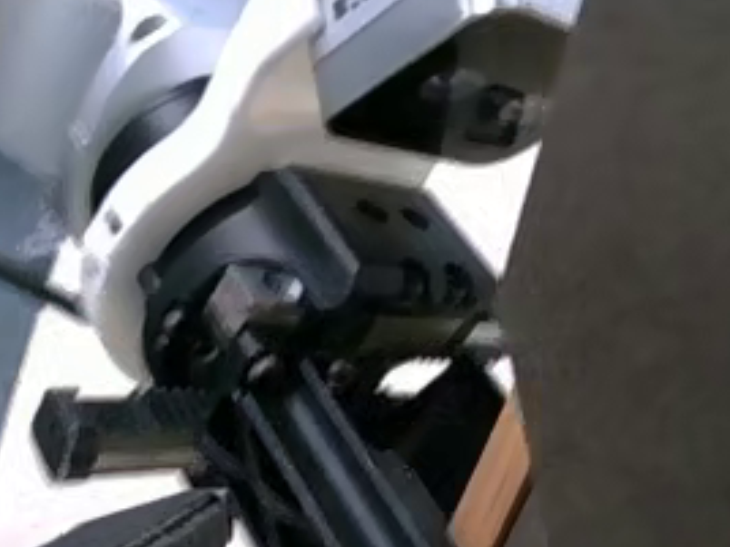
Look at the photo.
[request] Give me the depth of the spot at (257,172). Give it in centimeters. Tell me briefly.
[reply] Depth: 16.8 centimeters.
[request] Of the spot at (603,461) and the spot at (415,221), which is a longer way from the camera? Tell me briefly.
[reply] The spot at (415,221), I'd say.
[request] Farther one, the spot at (102,191) or the spot at (189,134)? Answer in a sentence.
[reply] The spot at (102,191), it's more distant.
[request] Please tell me the depth of the spot at (584,382) as seen from the camera. Give it in centimeters. Tell me briefly.
[reply] Roughly 10.7 centimeters from the viewpoint.
